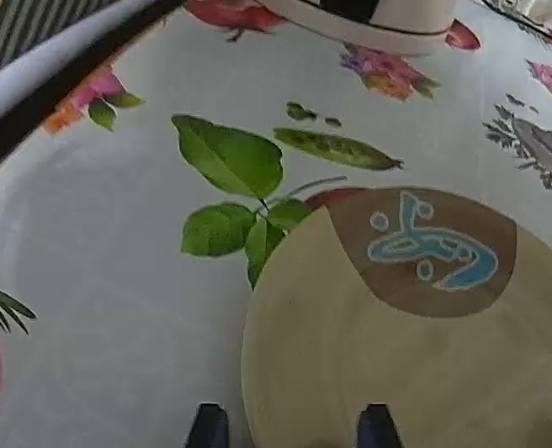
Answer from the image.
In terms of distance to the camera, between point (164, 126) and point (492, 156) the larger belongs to point (492, 156).
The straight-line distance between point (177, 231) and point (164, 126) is 5.3 centimetres.
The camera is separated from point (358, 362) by 14.3 centimetres.
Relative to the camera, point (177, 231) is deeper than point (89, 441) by 4.9 centimetres.
